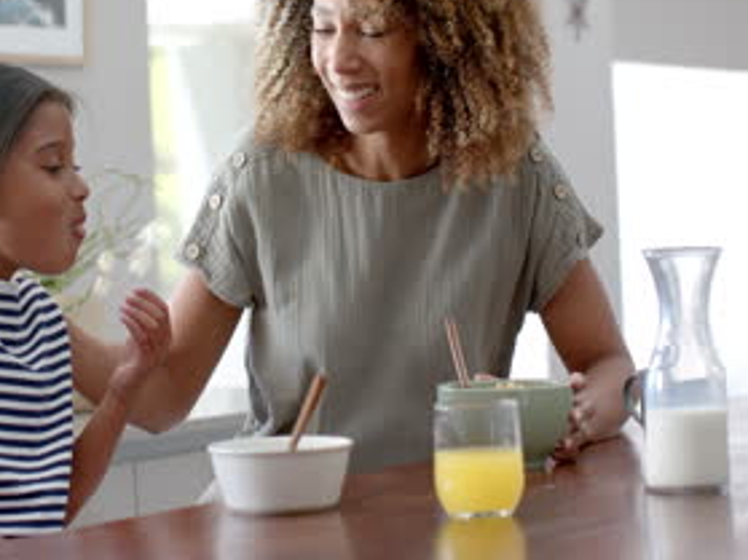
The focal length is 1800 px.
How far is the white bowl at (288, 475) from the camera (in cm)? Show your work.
Edge pixels: (213, 475), (347, 471)
Actual span ≈ 10.8 cm
Apparent span = sqrt((347 - 213)^2 + (475 - 471)^2) = 134 px
Depth = focal length * actual span / apparent span = 1800 * 10.8 / 134 = 145.1 cm
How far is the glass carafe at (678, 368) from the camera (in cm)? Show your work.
Edge pixels: (678, 246), (686, 491)
Actual span ≈ 20.7 cm
Apparent span = sqrt((686 - 678)^2 + (491 - 246)^2) = 245 px
Depth = focal length * actual span / apparent span = 1800 * 20.7 / 245 = 152.1 cm
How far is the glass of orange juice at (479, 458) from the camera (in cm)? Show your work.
Edge pixels: (479, 400), (479, 517)
Actual span ≈ 9.1 cm
Apparent span = 517 - 400 = 117 px
Depth = focal length * actual span / apparent span = 1800 * 9.1 / 117 = 140.0 cm
